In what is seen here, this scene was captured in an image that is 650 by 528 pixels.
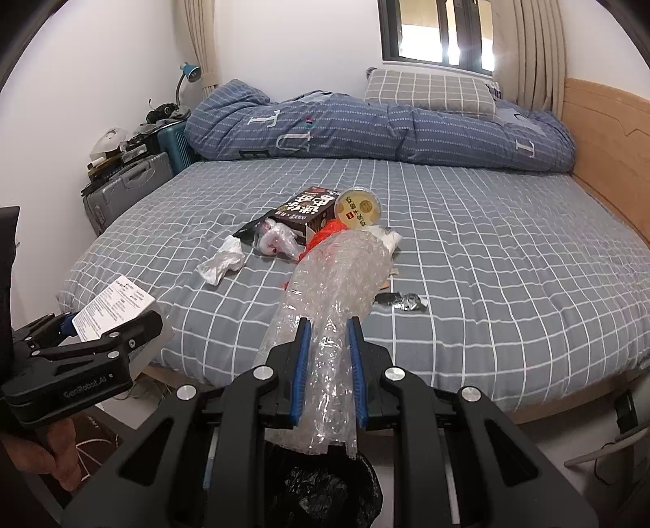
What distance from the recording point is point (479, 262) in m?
0.386

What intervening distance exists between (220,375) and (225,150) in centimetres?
106.1

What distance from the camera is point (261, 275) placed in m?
0.395

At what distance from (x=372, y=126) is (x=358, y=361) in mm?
913

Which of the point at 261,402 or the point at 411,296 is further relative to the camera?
the point at 411,296

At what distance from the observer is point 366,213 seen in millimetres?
449

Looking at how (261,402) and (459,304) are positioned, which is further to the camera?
(459,304)

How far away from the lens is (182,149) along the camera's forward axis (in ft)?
3.340

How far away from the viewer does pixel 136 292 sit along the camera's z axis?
0.150 meters

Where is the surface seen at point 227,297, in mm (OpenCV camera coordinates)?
(-154, 49, 347)

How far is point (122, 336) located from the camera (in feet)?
0.351

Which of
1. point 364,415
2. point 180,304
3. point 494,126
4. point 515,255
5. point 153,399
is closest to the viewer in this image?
point 364,415

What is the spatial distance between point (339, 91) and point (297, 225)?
3.745 feet

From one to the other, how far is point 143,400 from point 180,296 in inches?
29.52

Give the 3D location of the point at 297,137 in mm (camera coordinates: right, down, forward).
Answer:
(-131, -503, 898)

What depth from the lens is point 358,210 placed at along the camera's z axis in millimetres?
448

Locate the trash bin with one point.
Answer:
(325, 487)

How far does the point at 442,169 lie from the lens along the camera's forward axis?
826mm
